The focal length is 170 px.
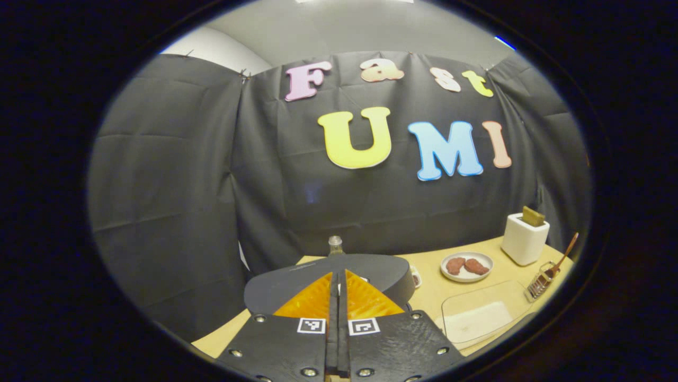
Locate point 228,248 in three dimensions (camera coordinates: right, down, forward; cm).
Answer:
(-57.9, 32.6, 71.4)

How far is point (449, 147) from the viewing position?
26.22 inches

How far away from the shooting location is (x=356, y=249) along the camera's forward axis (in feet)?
2.463

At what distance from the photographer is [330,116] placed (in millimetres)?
772

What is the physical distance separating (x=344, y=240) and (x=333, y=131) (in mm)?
586

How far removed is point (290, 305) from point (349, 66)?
121.8 cm

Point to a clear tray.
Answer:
[482, 318]

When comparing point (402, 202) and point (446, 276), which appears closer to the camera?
point (446, 276)

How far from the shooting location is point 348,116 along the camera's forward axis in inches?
29.67

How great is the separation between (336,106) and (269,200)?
2.130ft

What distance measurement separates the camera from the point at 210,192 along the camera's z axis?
69.1cm

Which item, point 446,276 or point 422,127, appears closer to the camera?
point 446,276

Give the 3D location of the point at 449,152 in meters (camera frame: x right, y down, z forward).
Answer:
(0.533, -0.226, 0.666)

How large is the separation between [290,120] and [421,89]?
763 millimetres

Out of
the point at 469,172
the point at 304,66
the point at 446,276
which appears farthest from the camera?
the point at 304,66

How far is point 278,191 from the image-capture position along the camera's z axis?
80.3cm

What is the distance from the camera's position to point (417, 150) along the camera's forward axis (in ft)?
2.305

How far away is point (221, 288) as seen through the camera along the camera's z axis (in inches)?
22.56

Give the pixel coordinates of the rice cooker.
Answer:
[283,286]
